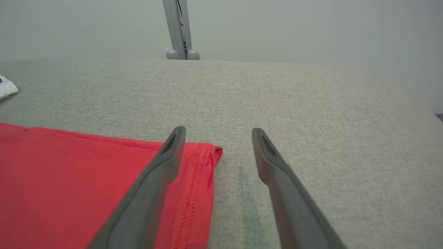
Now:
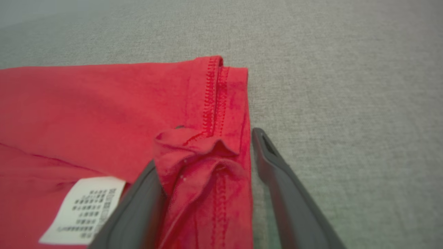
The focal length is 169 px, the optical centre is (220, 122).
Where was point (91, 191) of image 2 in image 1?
out of view
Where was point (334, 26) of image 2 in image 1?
[317, 187]
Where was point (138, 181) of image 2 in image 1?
on the gripper
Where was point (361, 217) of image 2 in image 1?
out of view
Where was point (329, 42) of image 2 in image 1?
hidden
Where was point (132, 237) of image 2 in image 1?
on the gripper
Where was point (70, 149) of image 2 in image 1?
out of view
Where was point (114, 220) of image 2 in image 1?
on the gripper
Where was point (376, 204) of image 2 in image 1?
out of view
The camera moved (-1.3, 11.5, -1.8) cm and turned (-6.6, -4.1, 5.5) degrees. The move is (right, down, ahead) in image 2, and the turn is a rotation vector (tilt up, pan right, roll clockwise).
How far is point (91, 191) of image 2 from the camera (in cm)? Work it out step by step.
Same point in image 1: out of view, so can't triangulate
Depth ≈ 7.5 cm
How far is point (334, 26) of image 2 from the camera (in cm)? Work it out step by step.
Same point in image 1: (317, 187)
Lens distortion: small
Corrected for the turn = (317, 187) rotated by (6.6, 4.1, -5.5) degrees = (335, 158)
Shift in y = 158 - 26 = 132 px
Pixels from centre = 158 - 122 = 36 px
Depth = (focal length · move down - pixels from centre · move ahead) / shift = (169 · 11.5 - 36 · (-1.8)) / 132 = (1943.5 - (-64.8)) / 132 = 2008.3 / 132 = 15.2 cm
